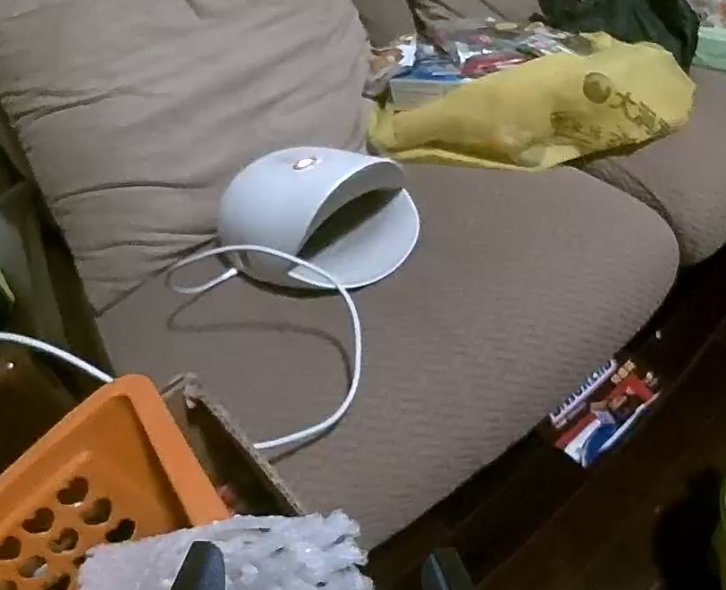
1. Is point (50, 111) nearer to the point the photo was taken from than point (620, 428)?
Yep.
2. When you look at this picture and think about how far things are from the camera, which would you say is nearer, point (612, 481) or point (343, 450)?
Point (343, 450).
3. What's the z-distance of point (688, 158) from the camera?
59.5cm.
